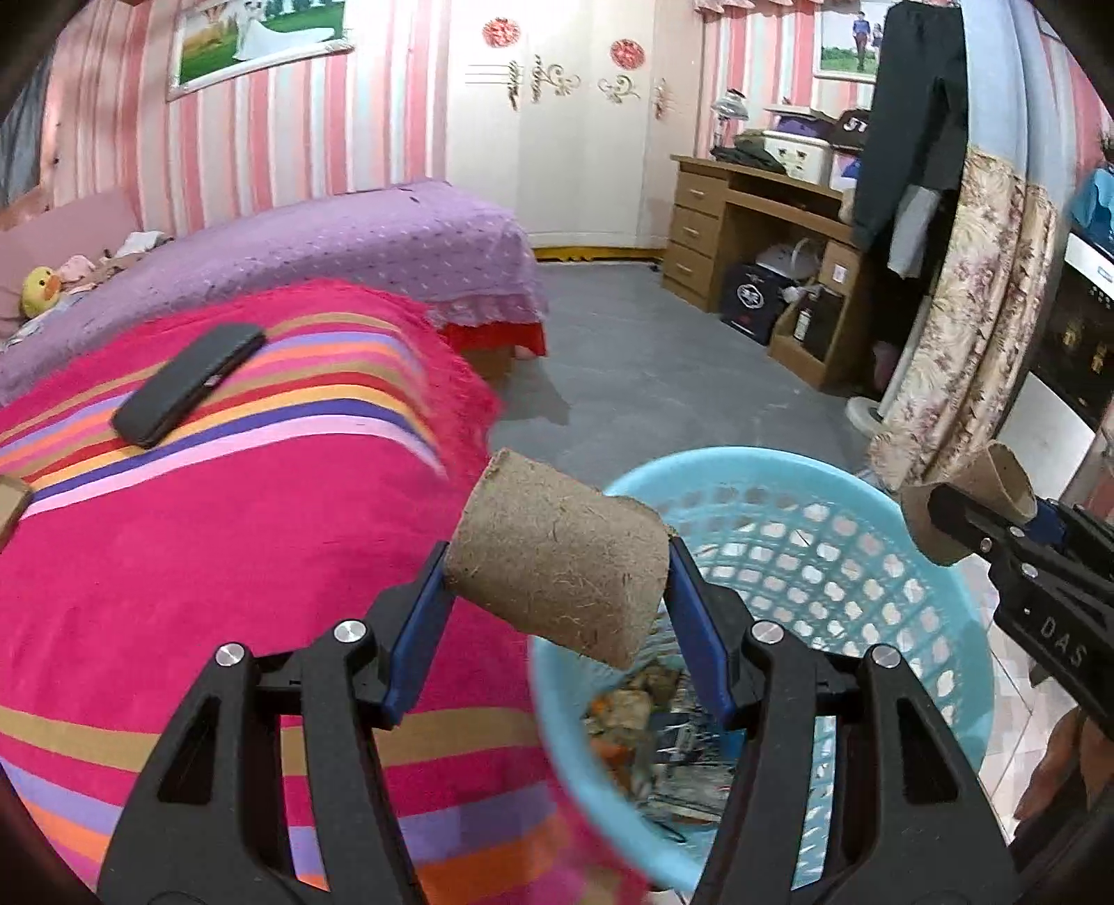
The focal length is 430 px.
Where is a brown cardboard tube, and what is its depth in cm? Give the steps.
Position in the image: (562, 560)
Opposite edges: (461, 518), (660, 598)
Apparent size = sqrt((660 - 461)^2 + (598 - 518)^2) = 214 px
True size: about 5.5 cm
Distance = focal length * true size / apparent size = 430 * 5.5 / 214 = 11.1 cm
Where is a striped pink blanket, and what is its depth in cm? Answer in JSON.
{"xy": [307, 491], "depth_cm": 18.4}
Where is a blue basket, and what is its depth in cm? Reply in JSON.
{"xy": [818, 551], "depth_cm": 25.2}
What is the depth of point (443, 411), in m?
0.363
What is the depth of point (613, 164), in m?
2.136
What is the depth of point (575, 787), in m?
0.101
